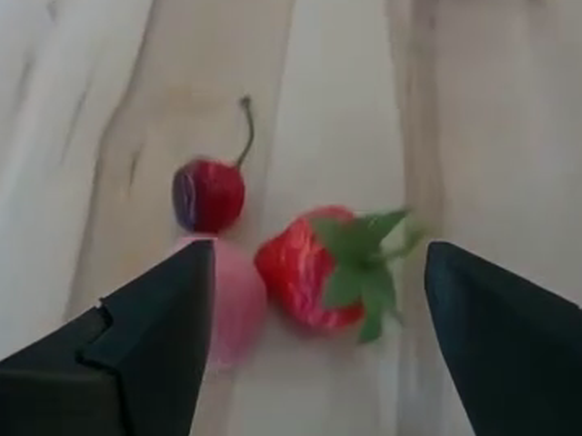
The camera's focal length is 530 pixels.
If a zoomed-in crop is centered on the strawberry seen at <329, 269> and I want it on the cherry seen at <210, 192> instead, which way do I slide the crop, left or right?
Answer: left
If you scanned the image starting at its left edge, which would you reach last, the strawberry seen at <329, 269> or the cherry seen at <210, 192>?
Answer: the strawberry
